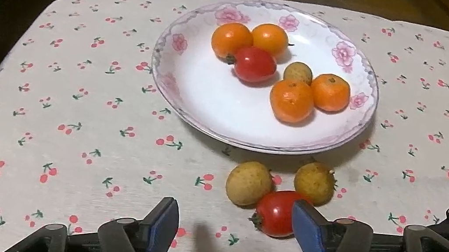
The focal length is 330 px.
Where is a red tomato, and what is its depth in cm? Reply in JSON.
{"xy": [271, 218], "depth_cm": 19.0}
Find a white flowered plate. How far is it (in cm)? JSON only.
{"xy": [202, 89], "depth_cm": 26.5}
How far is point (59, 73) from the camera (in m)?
0.269
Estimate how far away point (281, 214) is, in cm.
18.9
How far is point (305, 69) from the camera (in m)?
0.264
